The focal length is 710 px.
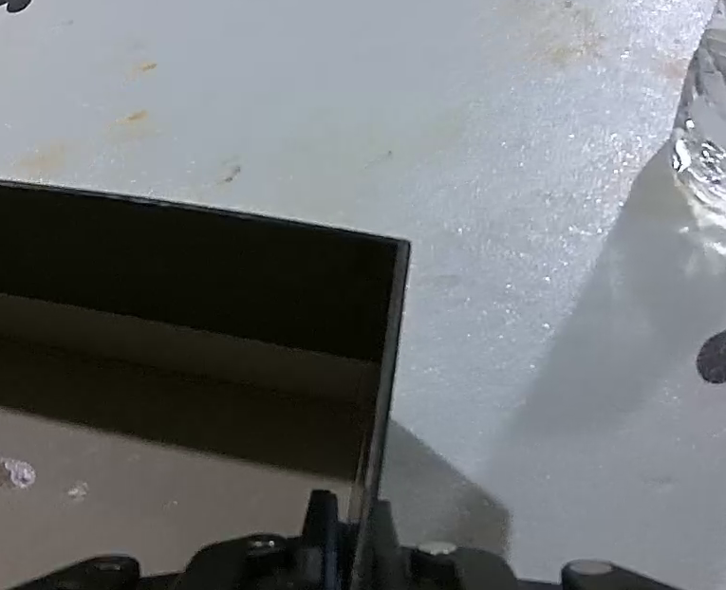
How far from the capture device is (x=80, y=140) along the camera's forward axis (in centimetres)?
23.9

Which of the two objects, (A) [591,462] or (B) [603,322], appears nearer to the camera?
(A) [591,462]

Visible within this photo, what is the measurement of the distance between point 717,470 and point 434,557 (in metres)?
0.124

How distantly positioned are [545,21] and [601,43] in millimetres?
27

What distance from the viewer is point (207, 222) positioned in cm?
13.0

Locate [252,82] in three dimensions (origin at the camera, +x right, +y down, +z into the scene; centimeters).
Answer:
(-4.2, -8.2, 26.1)

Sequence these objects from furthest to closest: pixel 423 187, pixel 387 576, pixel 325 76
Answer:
1. pixel 325 76
2. pixel 423 187
3. pixel 387 576

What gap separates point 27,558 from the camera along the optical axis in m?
0.152

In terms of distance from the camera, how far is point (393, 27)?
0.942 feet

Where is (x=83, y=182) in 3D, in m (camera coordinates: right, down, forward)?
(-0.095, -0.039, 0.227)

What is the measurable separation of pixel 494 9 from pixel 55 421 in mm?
253

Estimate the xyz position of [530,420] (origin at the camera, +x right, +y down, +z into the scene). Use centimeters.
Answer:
(4.5, 3.4, 18.6)

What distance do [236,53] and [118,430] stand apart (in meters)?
0.165

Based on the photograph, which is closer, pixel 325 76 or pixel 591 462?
pixel 591 462

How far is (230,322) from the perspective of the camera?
15.6cm

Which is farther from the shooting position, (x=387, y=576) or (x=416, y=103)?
(x=416, y=103)

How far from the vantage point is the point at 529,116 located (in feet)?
0.856

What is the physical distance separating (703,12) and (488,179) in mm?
199

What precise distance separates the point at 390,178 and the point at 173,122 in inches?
3.24

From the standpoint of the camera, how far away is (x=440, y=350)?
19.7 centimetres

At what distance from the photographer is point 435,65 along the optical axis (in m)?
0.273

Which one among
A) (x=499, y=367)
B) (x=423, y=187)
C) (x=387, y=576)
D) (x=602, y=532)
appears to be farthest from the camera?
(x=423, y=187)

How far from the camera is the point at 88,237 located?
0.138 meters
